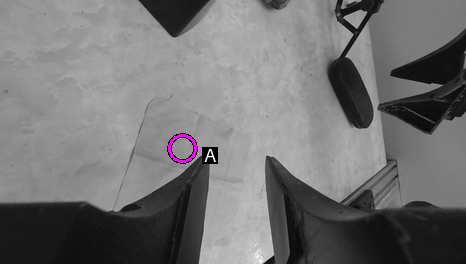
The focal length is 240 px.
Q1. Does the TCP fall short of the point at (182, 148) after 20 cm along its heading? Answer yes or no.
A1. no

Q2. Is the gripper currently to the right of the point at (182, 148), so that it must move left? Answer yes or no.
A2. yes

